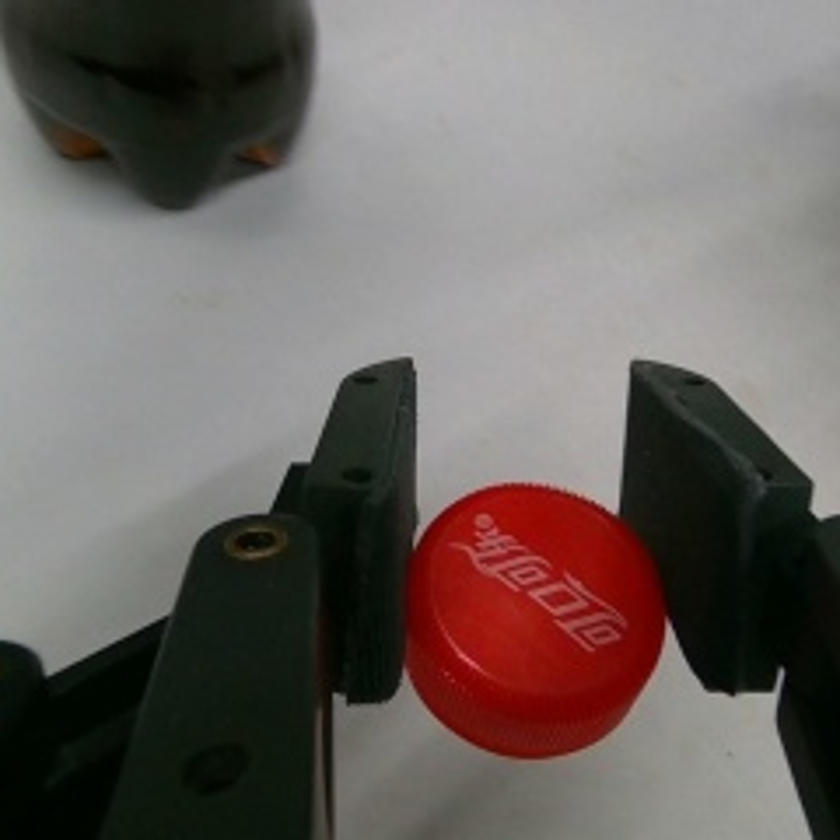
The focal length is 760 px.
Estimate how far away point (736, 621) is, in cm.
8.1
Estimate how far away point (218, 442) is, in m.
0.14
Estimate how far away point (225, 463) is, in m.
0.14
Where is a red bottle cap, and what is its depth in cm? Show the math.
Pixel: (533, 621)
Endpoints: (537, 484), (537, 757)
Size in the image = 757 - 484 = 273 px
True size ≈ 3.2 cm
Depth = focal length * true size / size in the image = 760 * 3.2 / 273 = 8.9 cm
